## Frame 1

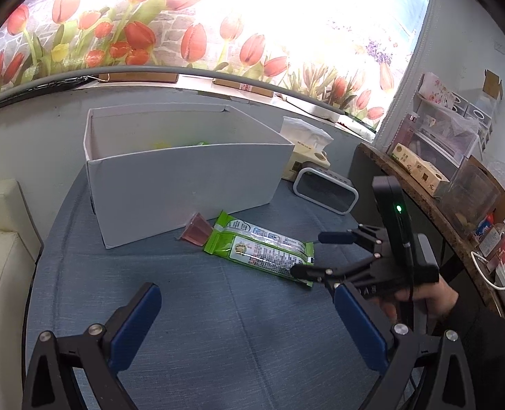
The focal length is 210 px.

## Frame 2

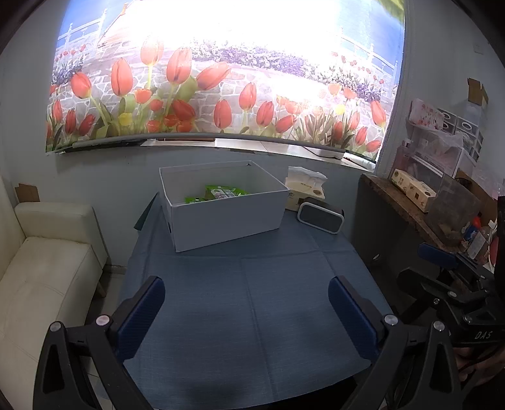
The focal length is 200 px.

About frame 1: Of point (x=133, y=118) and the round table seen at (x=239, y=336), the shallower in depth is the round table seen at (x=239, y=336).
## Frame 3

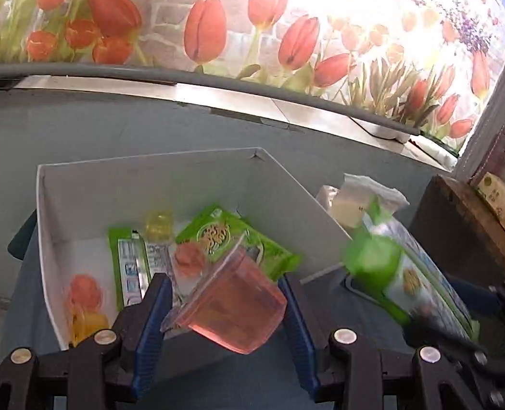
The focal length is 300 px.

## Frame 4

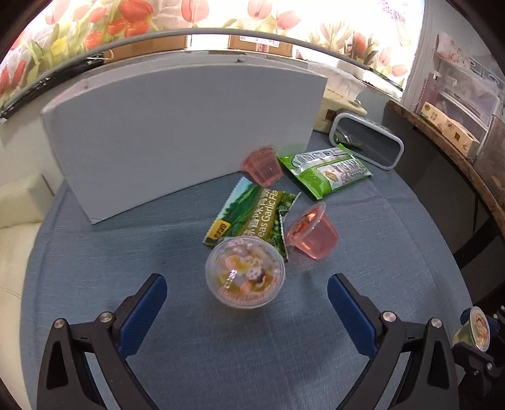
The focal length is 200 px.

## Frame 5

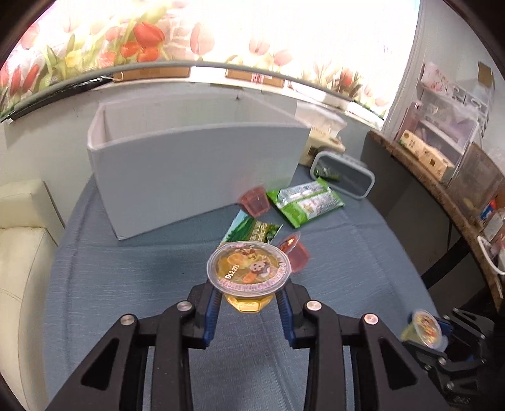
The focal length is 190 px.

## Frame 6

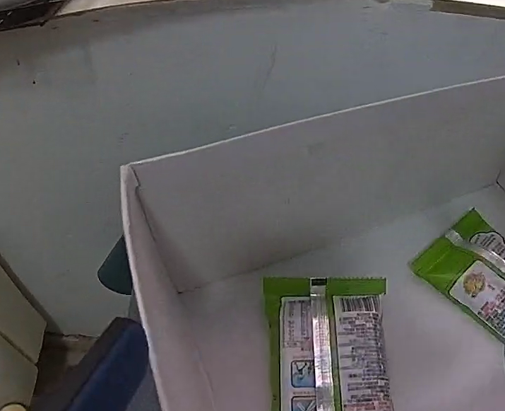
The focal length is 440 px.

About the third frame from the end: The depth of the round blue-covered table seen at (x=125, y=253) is 13 cm.
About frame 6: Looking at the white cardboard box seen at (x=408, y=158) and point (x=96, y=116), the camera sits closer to the white cardboard box seen at (x=408, y=158).
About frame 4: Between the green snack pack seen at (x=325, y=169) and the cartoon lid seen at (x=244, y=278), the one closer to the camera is the cartoon lid.
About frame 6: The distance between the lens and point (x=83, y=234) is 57 cm.
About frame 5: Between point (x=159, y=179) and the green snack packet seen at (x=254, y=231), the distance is 11 cm.
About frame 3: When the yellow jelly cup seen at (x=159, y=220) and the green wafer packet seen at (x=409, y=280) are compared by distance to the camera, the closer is the green wafer packet.
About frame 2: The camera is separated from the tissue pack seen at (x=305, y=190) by 60 cm.
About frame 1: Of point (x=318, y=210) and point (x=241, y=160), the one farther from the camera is point (x=318, y=210).
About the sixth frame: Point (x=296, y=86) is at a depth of 39 cm.
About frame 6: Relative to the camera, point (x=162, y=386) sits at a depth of 13 cm.
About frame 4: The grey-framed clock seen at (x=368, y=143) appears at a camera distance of 28 cm.
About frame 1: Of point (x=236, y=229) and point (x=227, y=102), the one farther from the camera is point (x=227, y=102).
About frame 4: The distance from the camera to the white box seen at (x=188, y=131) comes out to 15 cm.
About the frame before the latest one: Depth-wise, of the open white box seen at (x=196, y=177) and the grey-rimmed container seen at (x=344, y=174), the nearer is the open white box.
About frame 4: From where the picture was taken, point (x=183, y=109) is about 13 cm away.
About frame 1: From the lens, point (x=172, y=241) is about 25 cm away.
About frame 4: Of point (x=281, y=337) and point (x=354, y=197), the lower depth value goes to point (x=281, y=337).
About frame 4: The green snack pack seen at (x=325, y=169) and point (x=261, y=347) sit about 20 cm from each other.
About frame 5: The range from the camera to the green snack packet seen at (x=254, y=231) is 21 cm.
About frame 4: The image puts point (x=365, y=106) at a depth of 52 cm.
